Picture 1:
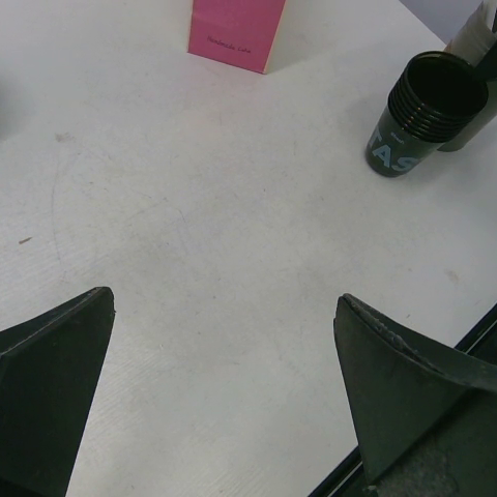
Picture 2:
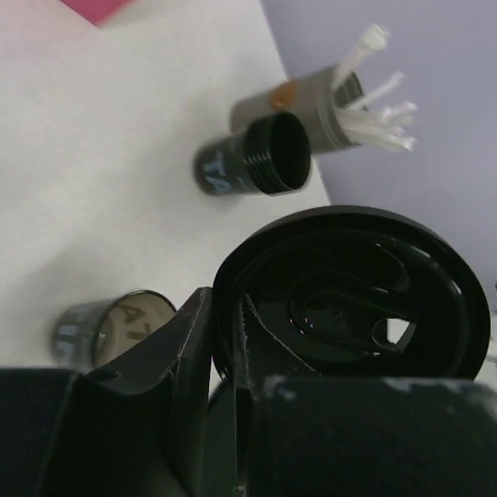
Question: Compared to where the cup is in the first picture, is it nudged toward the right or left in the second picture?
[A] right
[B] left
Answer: B

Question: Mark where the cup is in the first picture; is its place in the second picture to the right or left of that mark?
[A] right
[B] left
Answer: B

